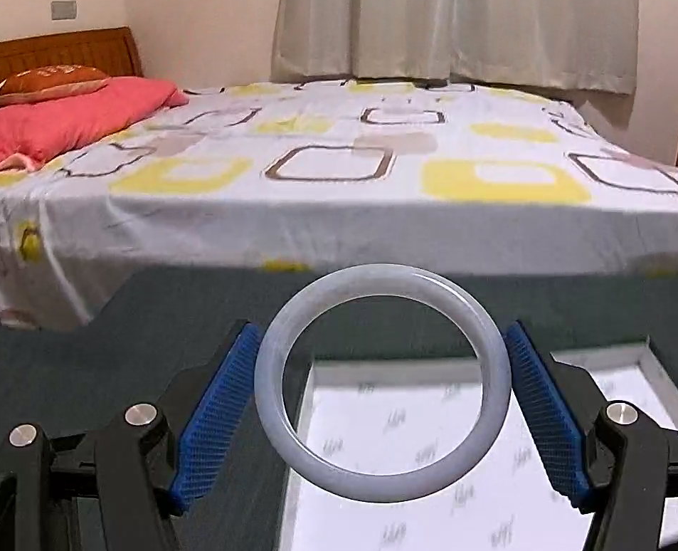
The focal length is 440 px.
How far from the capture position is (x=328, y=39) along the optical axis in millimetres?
1738

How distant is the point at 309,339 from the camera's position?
489 mm

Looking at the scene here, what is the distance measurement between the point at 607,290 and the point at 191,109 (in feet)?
4.797

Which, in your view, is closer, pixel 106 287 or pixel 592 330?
pixel 592 330

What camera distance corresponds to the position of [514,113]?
48.03 inches

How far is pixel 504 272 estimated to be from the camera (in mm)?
581

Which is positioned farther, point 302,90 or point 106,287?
point 302,90

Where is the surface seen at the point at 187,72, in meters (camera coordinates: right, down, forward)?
(-0.795, -0.992, 1.963)

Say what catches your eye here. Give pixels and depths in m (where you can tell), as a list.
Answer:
- pale jade bangle [277,384]
- bed [313,184]: 0.685 m
- dark green table [28,398]: 0.365 m

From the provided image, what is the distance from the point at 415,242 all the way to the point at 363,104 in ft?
2.915

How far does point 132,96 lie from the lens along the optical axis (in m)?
1.332

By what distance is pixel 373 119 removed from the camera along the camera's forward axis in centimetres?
113.0

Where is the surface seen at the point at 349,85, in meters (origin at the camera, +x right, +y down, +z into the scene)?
(0.035, -0.793, 1.719)

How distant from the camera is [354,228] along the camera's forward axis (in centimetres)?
61.1

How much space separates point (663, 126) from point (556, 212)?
1860 mm

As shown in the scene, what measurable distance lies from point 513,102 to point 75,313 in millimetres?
1531

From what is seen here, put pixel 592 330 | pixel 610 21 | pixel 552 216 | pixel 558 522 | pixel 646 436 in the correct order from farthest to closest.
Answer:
pixel 610 21 > pixel 552 216 > pixel 592 330 > pixel 558 522 > pixel 646 436

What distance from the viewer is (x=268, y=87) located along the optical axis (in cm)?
180.9
